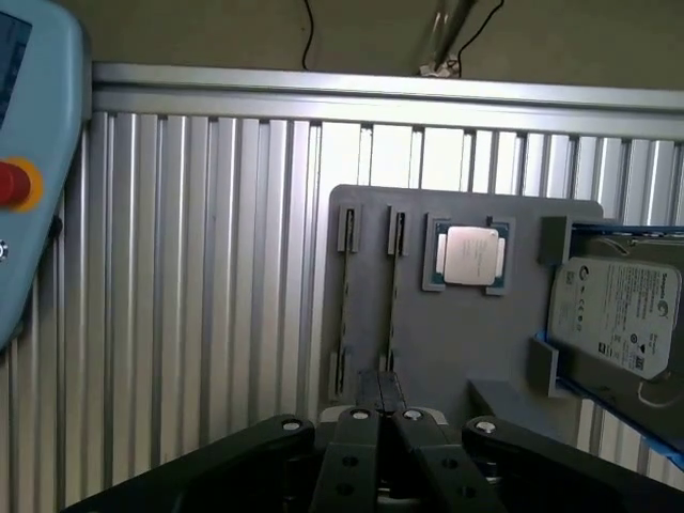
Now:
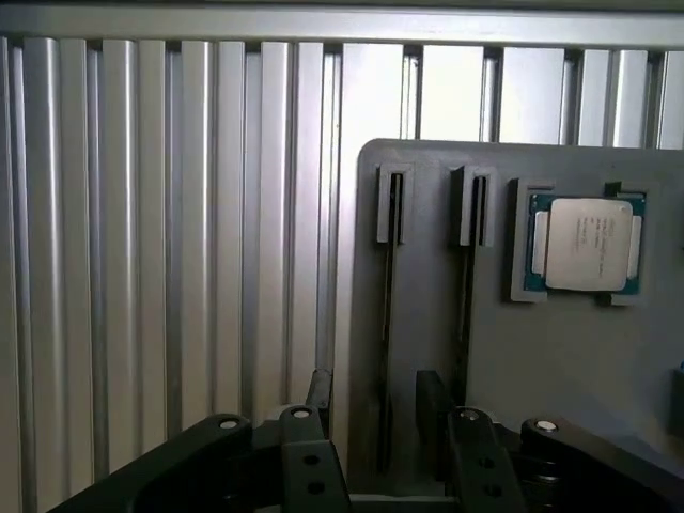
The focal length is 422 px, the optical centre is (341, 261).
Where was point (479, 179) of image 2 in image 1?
[399, 214]
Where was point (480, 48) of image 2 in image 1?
[410, 127]
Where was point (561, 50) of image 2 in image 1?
[461, 130]
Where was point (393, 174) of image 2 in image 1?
[348, 209]
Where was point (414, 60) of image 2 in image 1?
[369, 131]
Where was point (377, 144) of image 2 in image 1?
[341, 188]
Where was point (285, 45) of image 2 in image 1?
[285, 122]
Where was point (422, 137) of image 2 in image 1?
[371, 183]
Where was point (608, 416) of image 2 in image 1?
[489, 367]
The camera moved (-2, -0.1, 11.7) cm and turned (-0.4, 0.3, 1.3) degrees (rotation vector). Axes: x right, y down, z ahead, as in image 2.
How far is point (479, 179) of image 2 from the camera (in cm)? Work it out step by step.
Same point in image 1: (399, 214)
Lens distortion: small
Corrected for the turn = (399, 214) rotated by (0.4, -0.3, -1.3) degrees = (396, 210)
Parallax in x = 396 - 479 = -83 px
Pixels from centre = 396 - 341 = 55 px
Depth = (focal length * move right - pixels from centre * move ahead) / parallax = (422 * (-2) - 55 * 11.7) / (-83) = (-844 - 643.5) / (-83) = -1487.5 / (-83) = 17.9 cm
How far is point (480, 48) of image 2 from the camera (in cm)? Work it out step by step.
Same point in image 1: (410, 127)
Lens distortion: small
Corrected for the turn = (410, 127) rotated by (0.4, -0.3, -1.3) degrees = (405, 122)
Parallax in x = 405 - 480 = -75 px
Pixels from centre = 405 - 341 = 64 px
Depth = (focal length * move right - pixels from centre * move ahead) / parallax = (422 * (-2) - 64 * 11.7) / (-75) = (-844 - 748.8) / (-75) = -1592.8 / (-75) = 21.2 cm
